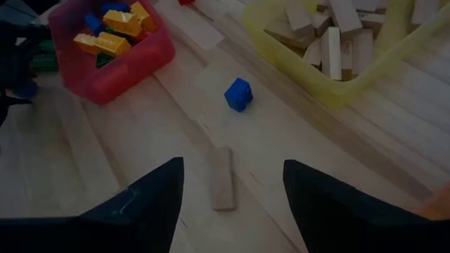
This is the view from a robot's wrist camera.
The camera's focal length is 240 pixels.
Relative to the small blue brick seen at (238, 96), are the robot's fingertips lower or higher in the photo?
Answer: Lower
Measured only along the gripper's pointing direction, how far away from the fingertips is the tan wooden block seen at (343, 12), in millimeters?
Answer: 249
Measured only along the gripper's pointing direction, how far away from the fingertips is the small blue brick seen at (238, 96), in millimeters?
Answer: 215
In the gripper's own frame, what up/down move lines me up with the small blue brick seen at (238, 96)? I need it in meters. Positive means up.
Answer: -0.021
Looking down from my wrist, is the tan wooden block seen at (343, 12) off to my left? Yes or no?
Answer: No
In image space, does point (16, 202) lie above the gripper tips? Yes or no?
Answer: No
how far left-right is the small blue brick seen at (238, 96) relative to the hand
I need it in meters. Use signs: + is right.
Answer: +0.022
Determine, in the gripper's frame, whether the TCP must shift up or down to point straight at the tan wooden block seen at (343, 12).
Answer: up
